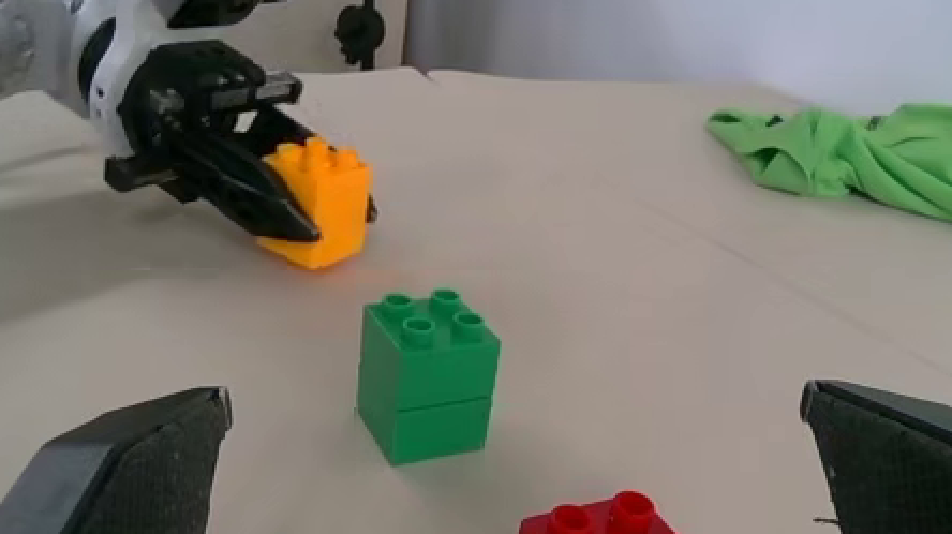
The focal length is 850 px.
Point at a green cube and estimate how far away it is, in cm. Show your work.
Pixel: (434, 432)
Endpoints: (373, 436), (487, 428)
Size in pixels = √((487 − 373)² + (436 − 428)²) = 114 px
Real size ≈ 3.6 cm
Depth = focal length × real size / size in pixels = 850 × 3.6 / 114 = 26.8 cm
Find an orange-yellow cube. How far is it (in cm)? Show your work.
Pixel: (329, 181)
Endpoints: (308, 269), (322, 141)
Size in pixels = √((322 − 308)² + (269 − 141)²) = 129 px
Real size ≈ 5.4 cm
Depth = focal length × real size / size in pixels = 850 × 5.4 / 129 = 35.6 cm
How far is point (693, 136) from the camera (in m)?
0.69
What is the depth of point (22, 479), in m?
0.07
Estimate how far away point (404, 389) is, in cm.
24.9
